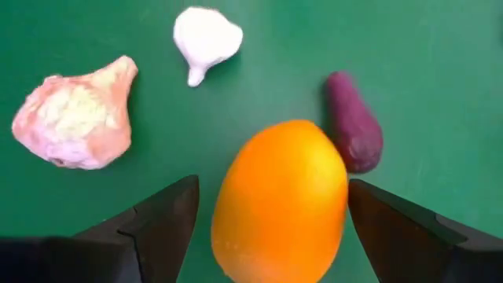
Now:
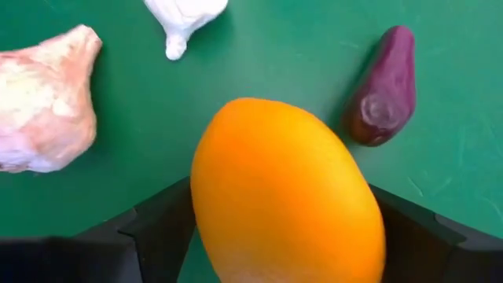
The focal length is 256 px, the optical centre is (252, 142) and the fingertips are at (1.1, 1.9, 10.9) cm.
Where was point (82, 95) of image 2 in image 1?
[123, 112]
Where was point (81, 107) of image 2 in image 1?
[122, 121]
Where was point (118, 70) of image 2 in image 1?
[148, 92]
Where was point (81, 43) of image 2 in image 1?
[124, 71]
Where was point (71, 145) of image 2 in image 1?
[114, 150]
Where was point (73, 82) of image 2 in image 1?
[118, 103]
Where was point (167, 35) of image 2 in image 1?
[190, 67]
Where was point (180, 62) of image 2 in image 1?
[198, 89]
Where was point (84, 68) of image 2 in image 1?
[125, 91]
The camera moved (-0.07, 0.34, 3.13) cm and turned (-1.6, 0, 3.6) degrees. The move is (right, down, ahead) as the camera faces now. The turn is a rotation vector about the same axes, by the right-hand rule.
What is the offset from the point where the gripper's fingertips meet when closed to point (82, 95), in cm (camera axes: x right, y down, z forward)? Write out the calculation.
In image 1: (123, 112)
Lens distortion: small
Without the rotation = (123, 112) rotated by (1.6, 0, -3.6) degrees = (121, 113)
Shift in x = 121 - 82 = 39 px
Pixels from centre = 121 - 252 = -131 px
Depth = (focal length * move right - pixels from centre * move ahead) / shift = (256 * (-0.07) - (-131) * 3.13) / 39 = (-17.92 - (-410.03)) / 39 = 392.11 / 39 = 10.1 cm
Right of the camera = (x - centre x) * depth / focal length = (82 - 252) * 10.1 / 256 = -6.7 cm
Down from the camera = (y - centre y) * depth / focal length = (95 - 142) * 10.1 / 256 = -1.9 cm
Offset = (right, down, depth) - fingertips = (-6.7, -1.9, 10.1) - (1.1, 1.9, 10.9) = (-7.8, -3.8, -0.8) cm
Between the fingers? no
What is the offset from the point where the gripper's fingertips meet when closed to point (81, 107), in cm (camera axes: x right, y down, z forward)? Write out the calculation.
In image 1: (122, 121)
Lens distortion: small
Without the rotation = (122, 121) rotated by (1.6, 0, -3.6) degrees = (120, 122)
Shift in x = 120 - 81 = 39 px
Pixels from centre = 120 - 252 = -132 px
Depth = (focal length * move right - pixels from centre * move ahead) / shift = (256 * (-0.07) - (-132) * 3.13) / 39 = (-17.92 - (-413.16)) / 39 = 395.24 / 39 = 10.1 cm
Right of the camera ~ -6.9 cm
Down from the camera ~ -1.4 cm
Offset = (right, down, depth) - fingertips = (-6.9, -1.4, 10.1) - (1.1, 1.9, 10.9) = (-8.0, -3.3, -0.8) cm
Between the fingers? no
